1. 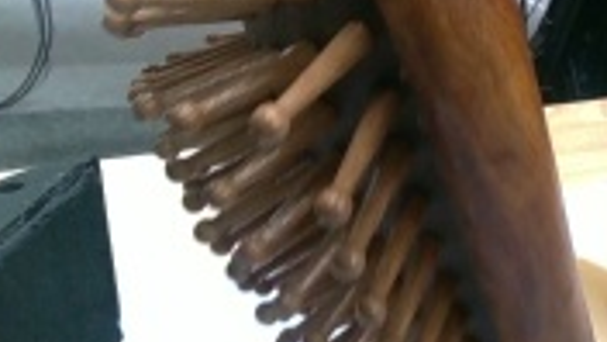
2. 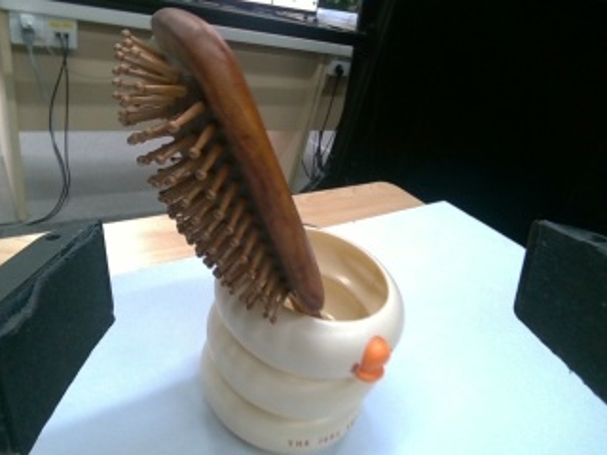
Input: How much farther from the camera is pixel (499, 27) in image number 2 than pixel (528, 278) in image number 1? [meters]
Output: 1.056 meters
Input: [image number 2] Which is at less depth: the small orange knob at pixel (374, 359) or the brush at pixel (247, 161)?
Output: the brush
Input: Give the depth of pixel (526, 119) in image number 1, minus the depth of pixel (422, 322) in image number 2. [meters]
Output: -0.300 meters
